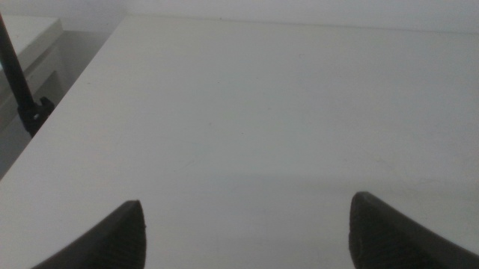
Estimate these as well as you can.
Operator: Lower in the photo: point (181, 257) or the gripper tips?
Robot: Point (181, 257)
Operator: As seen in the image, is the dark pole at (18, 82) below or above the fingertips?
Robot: Above
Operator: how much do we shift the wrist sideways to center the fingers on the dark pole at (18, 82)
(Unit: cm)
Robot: 28.6 left
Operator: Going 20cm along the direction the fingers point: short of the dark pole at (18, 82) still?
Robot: Yes
